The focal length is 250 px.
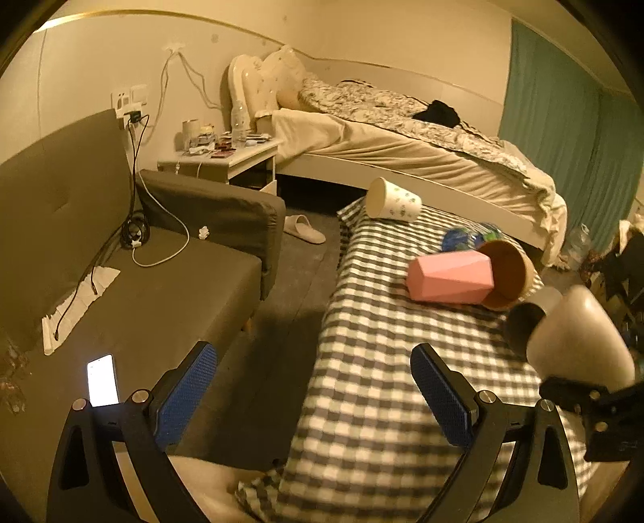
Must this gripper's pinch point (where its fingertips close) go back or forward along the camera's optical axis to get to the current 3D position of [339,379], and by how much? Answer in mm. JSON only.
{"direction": "forward", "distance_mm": 67}

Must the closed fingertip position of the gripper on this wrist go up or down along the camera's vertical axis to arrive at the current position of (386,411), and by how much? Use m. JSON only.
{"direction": "down", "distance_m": 0.078}

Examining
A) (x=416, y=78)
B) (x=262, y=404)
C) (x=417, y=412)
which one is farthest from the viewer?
(x=416, y=78)

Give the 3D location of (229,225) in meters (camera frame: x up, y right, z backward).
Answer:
(0.139, -0.231, -0.647)

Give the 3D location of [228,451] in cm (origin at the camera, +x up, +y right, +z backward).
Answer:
(-46.0, -21.9, -50.0)

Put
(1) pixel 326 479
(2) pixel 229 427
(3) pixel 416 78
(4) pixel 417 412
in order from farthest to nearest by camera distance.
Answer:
(3) pixel 416 78 → (2) pixel 229 427 → (4) pixel 417 412 → (1) pixel 326 479

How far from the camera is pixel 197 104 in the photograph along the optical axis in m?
0.898

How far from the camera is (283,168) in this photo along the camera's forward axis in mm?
1271

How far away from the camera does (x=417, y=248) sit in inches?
14.01

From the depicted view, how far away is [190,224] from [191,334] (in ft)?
1.274

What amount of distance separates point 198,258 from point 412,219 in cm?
52.3

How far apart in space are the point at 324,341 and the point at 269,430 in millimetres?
508

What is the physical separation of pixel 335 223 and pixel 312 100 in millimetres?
794

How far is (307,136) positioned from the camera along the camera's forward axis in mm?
1150

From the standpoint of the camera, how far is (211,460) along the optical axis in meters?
0.466

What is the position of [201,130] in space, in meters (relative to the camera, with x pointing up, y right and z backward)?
(0.617, -0.475, -0.843)

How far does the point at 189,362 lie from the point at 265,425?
0.623 m

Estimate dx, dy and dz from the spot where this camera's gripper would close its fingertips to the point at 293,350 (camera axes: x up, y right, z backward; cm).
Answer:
(-20.8, -6.3, -64.6)

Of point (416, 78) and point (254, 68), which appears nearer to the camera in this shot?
point (254, 68)

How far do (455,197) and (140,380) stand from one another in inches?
55.81

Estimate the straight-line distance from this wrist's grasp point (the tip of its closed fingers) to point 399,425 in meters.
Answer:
0.118

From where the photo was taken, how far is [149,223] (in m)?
0.708

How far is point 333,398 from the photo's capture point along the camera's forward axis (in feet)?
0.602

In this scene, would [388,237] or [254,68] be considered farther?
[254,68]

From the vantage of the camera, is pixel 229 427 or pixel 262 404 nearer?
pixel 229 427

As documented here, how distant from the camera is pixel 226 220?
25.34 inches

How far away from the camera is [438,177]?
1.073 metres
